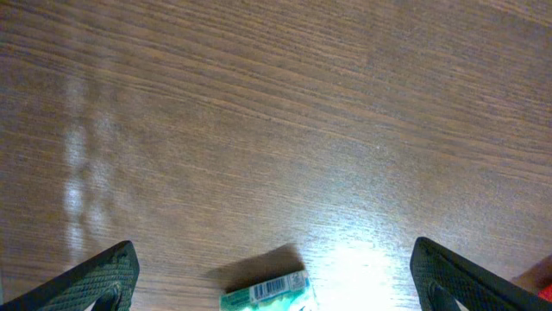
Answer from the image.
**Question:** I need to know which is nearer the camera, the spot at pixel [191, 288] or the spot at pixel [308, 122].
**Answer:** spot at pixel [308, 122]

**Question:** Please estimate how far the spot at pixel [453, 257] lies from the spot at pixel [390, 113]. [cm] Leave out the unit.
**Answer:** 13.8

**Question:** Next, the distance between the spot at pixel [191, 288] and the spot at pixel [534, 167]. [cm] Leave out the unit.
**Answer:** 29.5

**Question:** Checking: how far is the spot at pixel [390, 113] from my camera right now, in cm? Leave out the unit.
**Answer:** 19.8

